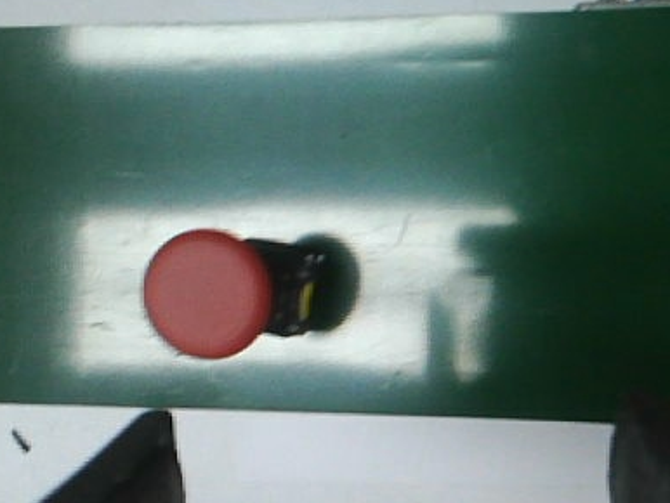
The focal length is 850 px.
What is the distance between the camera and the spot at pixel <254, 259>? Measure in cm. 20.6 cm
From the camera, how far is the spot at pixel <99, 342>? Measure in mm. 332 mm
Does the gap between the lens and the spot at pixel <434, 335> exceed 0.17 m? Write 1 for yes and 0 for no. 1
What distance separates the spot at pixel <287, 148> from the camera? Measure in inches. 12.3 in
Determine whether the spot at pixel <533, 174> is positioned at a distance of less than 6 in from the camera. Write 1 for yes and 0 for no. 0
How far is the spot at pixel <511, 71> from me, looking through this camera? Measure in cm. 29.6 cm
